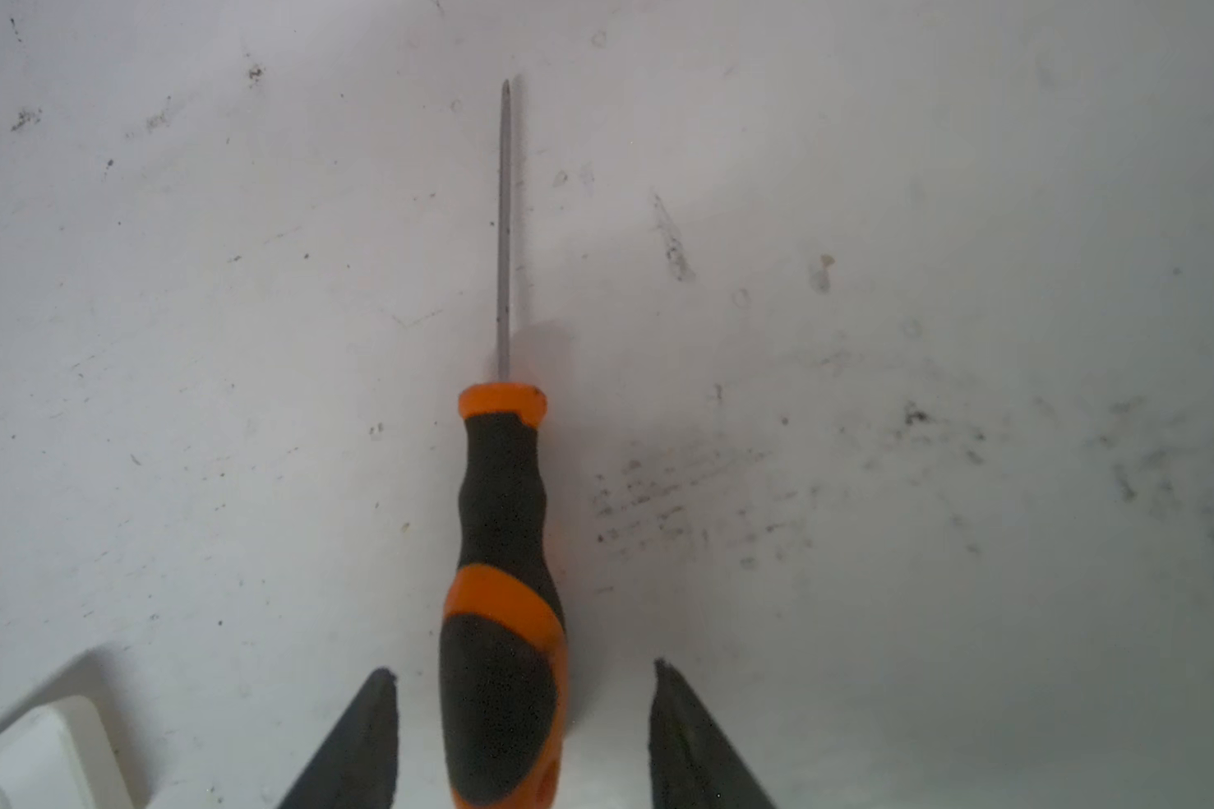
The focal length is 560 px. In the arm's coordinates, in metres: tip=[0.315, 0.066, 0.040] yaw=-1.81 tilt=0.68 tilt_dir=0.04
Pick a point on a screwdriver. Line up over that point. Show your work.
Screwdriver: pixel (501, 577)
Spot straight below the gripper: (527, 684)
Gap right in the image ≈ -0.005 m
Gap up in the image ≈ 0.017 m
Image right, in the arm's axes = (cos(yaw), sin(yaw)) = (cos(-1.81), sin(-1.81)) = (-0.237, -0.972)
Image up, in the arm's axes = (-sin(yaw), cos(yaw)) = (0.972, -0.237)
Move = gap right × image right + gap up × image up = -0.005 × (-0.237, -0.972) + 0.017 × (0.972, -0.237) = (0.018, 0.001) m
New position = tip + move = (0.315, 0.066) + (0.018, 0.001) = (0.333, 0.067) m
Distance to move = √(0.018² + 0.001²) = 0.018 m
Lined up to begin with (within 0.02 m)? 0.018 < 0.02, so yes
